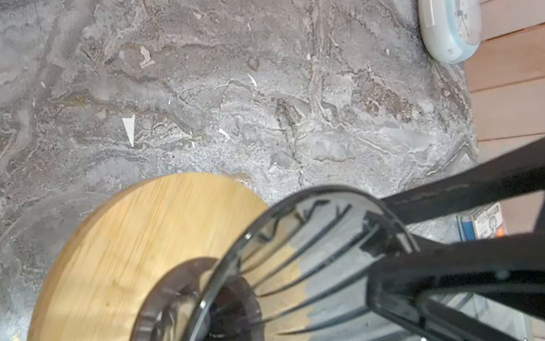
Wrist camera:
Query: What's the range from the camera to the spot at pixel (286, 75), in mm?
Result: 389mm or so.
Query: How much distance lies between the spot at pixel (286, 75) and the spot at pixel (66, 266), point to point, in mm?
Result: About 301mm apart.
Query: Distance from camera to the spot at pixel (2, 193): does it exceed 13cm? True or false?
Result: true
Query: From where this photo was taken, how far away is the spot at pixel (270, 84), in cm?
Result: Roughly 37.2cm from the viewpoint.
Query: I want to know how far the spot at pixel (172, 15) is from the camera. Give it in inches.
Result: The spot at pixel (172, 15) sits about 11.7in away.
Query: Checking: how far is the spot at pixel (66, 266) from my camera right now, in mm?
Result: Estimated at 115mm.
